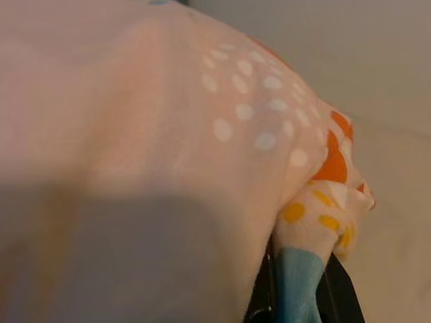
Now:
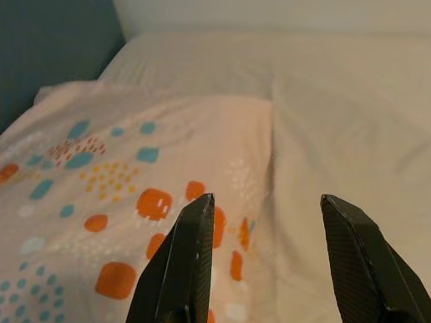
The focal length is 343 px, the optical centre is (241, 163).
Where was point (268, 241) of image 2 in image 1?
hidden
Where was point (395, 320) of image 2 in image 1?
on the gripper
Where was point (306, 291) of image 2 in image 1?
out of view
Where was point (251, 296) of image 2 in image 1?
out of view
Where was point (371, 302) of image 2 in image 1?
on the gripper
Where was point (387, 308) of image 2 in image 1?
on the gripper
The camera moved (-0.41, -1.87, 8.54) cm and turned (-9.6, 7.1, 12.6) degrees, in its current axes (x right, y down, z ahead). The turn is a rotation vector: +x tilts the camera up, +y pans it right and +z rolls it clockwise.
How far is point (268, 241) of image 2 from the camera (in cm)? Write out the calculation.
In image 1: hidden, so can't triangulate
Estimated depth ≈ 44.9 cm
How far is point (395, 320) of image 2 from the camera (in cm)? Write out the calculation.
In image 1: it moves with the camera, so can't triangulate
Estimated depth ≈ 7.0 cm
